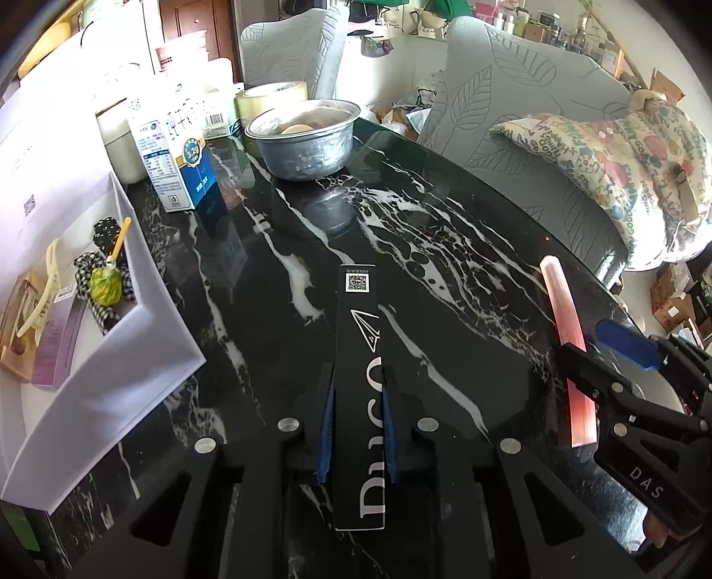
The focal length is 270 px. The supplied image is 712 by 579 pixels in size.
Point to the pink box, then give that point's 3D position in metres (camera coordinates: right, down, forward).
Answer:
[563, 311], at (0.134, 0.007, 0.138)

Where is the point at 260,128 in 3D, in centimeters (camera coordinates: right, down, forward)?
(-8.3, -15.2, 19.5)

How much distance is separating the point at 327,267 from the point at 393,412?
0.103 metres

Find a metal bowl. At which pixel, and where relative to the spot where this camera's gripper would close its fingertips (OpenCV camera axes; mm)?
(307,142), offset (-34, -150, 43)

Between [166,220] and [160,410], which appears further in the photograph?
[166,220]

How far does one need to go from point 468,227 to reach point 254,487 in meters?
0.206

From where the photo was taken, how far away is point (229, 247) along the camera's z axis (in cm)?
17.6

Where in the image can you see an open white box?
(147, 276)

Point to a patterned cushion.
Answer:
[623, 169]

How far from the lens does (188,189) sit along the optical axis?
0.187 meters

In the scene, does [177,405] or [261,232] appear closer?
[177,405]

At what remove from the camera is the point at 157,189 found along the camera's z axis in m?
0.179

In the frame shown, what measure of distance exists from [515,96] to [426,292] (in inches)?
14.94

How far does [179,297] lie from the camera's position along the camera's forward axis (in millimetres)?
153

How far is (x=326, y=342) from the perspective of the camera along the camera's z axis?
0.459 ft

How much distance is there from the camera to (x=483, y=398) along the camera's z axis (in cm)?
12.3

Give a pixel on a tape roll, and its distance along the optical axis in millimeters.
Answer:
(272,95), 267 millimeters

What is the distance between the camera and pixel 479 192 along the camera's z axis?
0.724 feet

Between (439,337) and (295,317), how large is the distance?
80 millimetres

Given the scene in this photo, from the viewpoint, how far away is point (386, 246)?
0.177 metres

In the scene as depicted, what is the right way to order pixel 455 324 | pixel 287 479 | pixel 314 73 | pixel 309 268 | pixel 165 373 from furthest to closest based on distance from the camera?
pixel 314 73 → pixel 309 268 → pixel 455 324 → pixel 165 373 → pixel 287 479

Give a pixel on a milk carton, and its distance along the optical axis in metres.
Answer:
(178, 165), 0.165 metres

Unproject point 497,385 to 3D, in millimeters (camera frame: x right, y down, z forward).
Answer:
(76, 45, 126)
